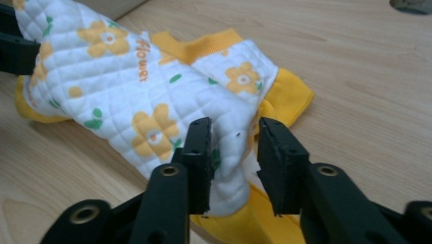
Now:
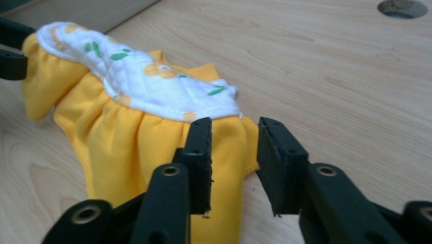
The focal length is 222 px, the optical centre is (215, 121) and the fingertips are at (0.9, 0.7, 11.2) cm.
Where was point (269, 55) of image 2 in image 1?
[279, 58]
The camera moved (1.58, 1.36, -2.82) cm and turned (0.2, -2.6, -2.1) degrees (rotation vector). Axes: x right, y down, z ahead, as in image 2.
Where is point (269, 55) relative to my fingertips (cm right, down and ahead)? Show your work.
Match in image 1: (279, 58)
Lens distortion: small
Corrected for the turn = (279, 58) rotated by (-0.2, 2.6, 2.1) degrees = (292, 61)
Disparity in x = 292 - 269 = 23 px
Pixels from centre = 292 - 215 = 77 px
Depth = (focal length * move right - pixels from centre * move ahead) / disparity = (222 * 1.58 - 77 * (-2.82)) / 23 = (350.76 - (-217.14)) / 23 = 567.9 / 23 = 24.7 cm
Right of the camera = (x - centre x) * depth / focal length = (269 - 215) * 24.7 / 222 = 6.0 cm
Down from the camera = (y - centre y) * depth / focal length = (55 - 121) * 24.7 / 222 = -7.3 cm
From the fingertips = (right, down, depth) - fingertips = (6.0, -7.3, 24.7) - (0.9, 0.7, 11.2) = (5.1, -8.0, 13.5) cm
Between the fingers? no
